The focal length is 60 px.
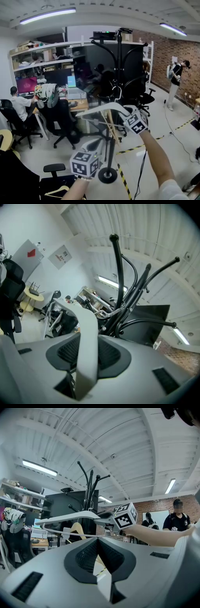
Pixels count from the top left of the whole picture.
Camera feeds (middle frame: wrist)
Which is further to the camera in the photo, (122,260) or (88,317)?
(122,260)

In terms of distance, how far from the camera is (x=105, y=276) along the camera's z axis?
269.8cm

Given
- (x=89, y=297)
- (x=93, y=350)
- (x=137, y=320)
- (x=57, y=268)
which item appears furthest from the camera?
(x=89, y=297)

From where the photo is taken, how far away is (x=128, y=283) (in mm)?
2131

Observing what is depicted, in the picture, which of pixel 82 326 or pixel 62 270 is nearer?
pixel 82 326

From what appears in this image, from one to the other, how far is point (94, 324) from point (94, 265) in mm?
2956

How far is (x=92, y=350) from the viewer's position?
0.079 meters

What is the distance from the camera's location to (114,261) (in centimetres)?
164.4

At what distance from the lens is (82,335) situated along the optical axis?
9.5 cm

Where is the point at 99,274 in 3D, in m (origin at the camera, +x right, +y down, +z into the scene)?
(-0.016, -1.538, 2.858)

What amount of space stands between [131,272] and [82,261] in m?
1.683

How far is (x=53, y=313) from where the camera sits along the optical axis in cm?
143.3

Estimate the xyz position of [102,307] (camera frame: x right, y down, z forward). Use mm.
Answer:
(131, 188, 3013)

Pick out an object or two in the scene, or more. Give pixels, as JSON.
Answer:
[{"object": "hanger", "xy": [83, 321]}]

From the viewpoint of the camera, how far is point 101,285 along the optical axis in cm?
330.8

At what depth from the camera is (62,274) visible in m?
1.532

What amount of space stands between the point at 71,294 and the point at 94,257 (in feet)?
6.076

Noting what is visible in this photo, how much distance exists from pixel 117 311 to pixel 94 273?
10.345ft
